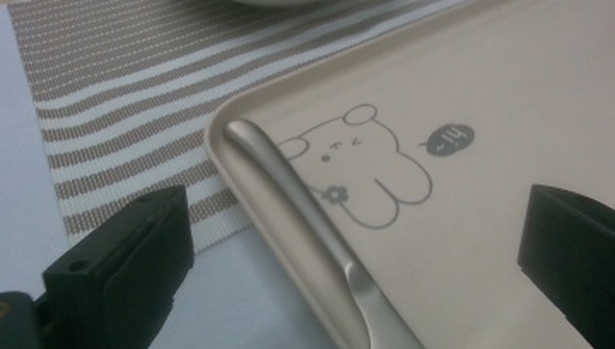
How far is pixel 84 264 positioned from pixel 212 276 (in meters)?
0.10

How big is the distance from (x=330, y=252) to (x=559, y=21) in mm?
259

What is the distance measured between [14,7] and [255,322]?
337 millimetres

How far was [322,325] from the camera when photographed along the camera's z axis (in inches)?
5.33

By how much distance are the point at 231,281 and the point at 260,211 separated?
0.112ft

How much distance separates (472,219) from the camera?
167mm

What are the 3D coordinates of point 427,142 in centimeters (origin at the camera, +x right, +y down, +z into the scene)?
(6.5, -1.7, 19.7)

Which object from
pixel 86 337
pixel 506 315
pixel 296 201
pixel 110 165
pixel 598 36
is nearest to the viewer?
pixel 86 337

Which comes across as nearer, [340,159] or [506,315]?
[506,315]

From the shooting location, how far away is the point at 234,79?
0.787ft

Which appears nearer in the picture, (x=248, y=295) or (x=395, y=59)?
(x=248, y=295)

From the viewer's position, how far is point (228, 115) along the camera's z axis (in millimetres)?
204

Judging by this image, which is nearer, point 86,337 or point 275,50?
point 86,337

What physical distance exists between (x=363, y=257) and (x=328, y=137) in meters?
0.07

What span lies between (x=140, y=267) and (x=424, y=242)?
0.12m

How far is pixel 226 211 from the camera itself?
6.88 inches

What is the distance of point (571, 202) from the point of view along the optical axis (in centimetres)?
7.7

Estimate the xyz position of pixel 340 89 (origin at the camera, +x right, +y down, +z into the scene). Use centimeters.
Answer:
(2.0, -5.1, 22.5)

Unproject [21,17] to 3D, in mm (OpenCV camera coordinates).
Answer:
(-226, -124, 299)

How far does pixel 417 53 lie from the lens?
0.812ft

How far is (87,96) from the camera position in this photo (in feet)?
0.76

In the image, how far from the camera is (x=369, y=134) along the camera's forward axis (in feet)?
0.66

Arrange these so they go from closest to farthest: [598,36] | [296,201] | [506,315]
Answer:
[506,315] < [296,201] < [598,36]
